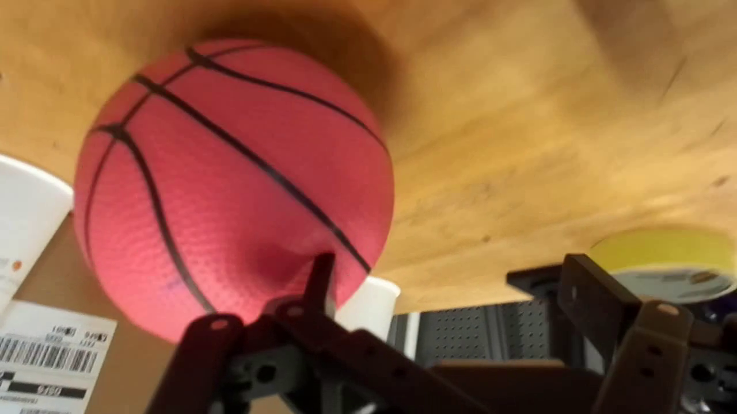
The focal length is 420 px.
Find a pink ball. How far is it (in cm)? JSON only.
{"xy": [236, 172], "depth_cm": 13.2}
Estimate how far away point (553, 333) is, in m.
0.346
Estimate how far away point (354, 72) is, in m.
0.178
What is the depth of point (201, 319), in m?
0.107
